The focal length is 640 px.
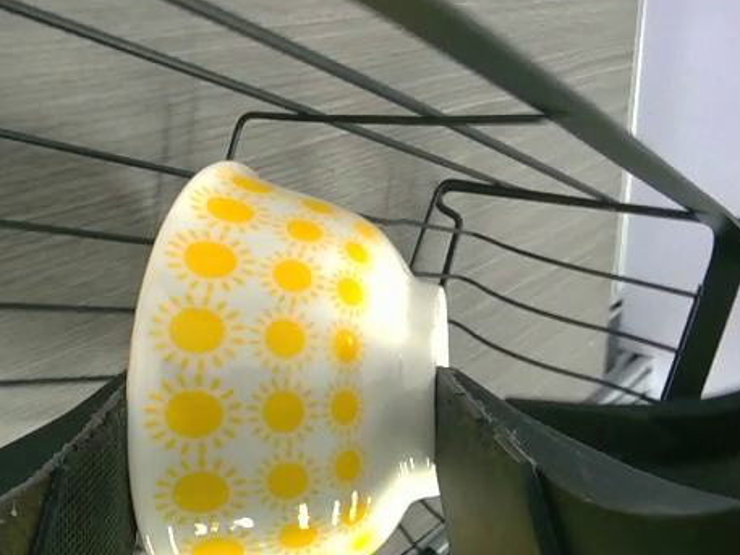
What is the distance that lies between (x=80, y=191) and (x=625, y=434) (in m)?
0.234

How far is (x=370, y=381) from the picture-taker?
12.4 centimetres

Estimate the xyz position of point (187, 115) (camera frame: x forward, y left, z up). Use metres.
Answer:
(0.246, 0.072, 0.064)

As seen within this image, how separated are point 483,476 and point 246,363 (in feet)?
0.146

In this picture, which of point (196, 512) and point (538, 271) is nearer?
point (196, 512)

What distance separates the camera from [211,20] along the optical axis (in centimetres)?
24.6

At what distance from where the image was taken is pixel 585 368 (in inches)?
23.00

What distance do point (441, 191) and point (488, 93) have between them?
0.233 ft

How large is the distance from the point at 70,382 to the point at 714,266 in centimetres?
27.6

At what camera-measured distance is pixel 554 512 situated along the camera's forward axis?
0.079m

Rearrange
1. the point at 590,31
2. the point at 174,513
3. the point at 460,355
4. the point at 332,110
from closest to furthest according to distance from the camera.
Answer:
the point at 174,513
the point at 332,110
the point at 460,355
the point at 590,31

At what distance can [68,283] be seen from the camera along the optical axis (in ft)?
0.733

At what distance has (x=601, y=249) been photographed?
0.550 m

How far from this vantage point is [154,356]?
10.6 cm

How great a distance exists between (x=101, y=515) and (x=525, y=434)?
0.070 m

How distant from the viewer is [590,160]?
504 millimetres

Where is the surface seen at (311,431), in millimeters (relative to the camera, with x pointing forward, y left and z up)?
(115, 11, -28)

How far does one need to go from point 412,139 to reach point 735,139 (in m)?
0.375

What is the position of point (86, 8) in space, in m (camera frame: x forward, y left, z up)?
(0.210, 0.096, 0.091)

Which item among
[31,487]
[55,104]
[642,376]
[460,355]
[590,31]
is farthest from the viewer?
[642,376]

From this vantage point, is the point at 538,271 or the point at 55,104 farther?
the point at 538,271

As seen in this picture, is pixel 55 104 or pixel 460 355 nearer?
pixel 55 104

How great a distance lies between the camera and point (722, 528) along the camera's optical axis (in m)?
0.049
